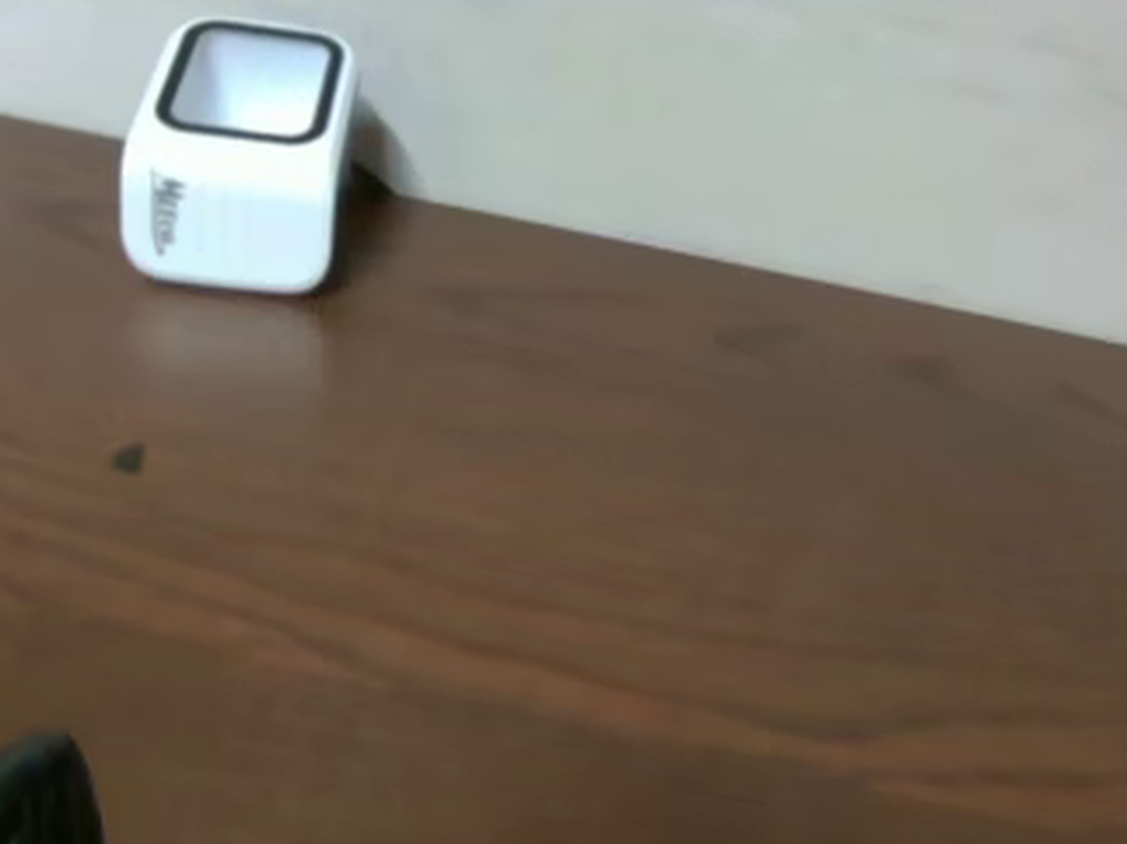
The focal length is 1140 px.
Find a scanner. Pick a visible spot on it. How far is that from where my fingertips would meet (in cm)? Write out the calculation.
Where the fingertips would meet: at (645, 826), depth ~ 9.5 cm
Scanner: at (243, 155), depth ~ 46.1 cm
Ahead = object depth - fingertip depth = 46.1 - 9.5 = 36.6 cm
Right of the fingertips ~ -16.4 cm
Down from the fingertips ~ -13.8 cm
Distance = sqrt(ahead**2 + right**2 + down**2) = sqrt(36.6**2 + (-16.4)**2 + (-13.8)**2) = 42.4 cm
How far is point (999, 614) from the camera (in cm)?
38.6
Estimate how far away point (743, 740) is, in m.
0.32
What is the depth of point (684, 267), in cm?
58.6
